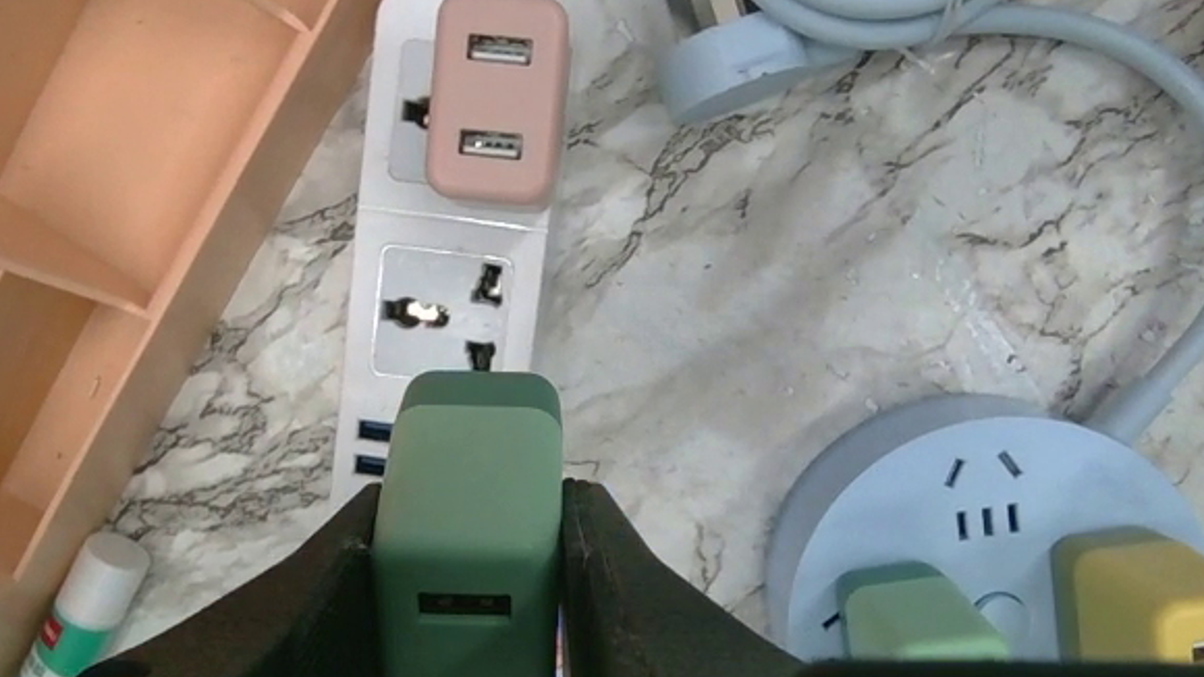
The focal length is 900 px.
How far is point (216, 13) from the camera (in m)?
0.224
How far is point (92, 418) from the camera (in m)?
0.258
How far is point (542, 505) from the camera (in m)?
0.122
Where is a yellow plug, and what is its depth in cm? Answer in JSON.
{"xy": [1151, 603], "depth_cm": 18.8}
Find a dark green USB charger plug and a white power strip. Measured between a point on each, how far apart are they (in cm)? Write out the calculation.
Dark green USB charger plug: at (466, 534), depth ≈ 11.8 cm
White power strip: at (449, 256), depth ≈ 22.5 cm
Gap in the image plane ≈ 5.3 cm
Depth gap = 22.5 - 11.8 = 10.7 cm
Distance = sqrt(gap in the image plane^2 + depth gap^2) = sqrt(5.3^2 + 10.7^2) = 11.9 cm
